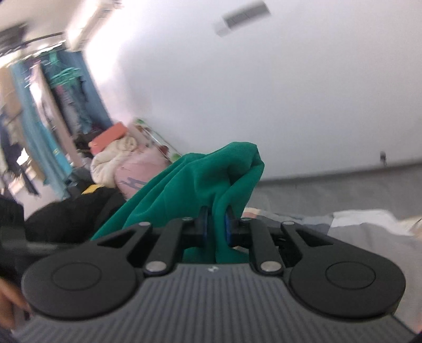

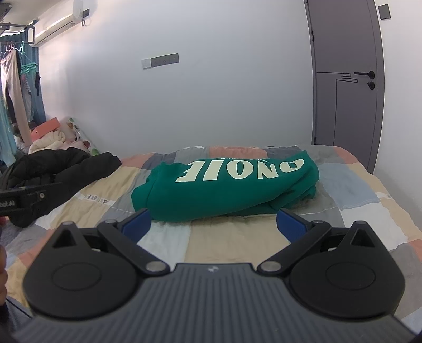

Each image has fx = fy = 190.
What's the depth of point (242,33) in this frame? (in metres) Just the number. 1.49
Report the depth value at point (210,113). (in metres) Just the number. 1.81
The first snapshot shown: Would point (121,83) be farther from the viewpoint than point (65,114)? Yes
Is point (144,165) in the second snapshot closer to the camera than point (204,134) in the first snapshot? Yes
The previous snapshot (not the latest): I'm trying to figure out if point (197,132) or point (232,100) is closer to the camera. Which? point (232,100)
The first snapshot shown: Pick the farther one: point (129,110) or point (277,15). point (129,110)
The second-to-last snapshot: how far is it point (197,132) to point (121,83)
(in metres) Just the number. 0.89
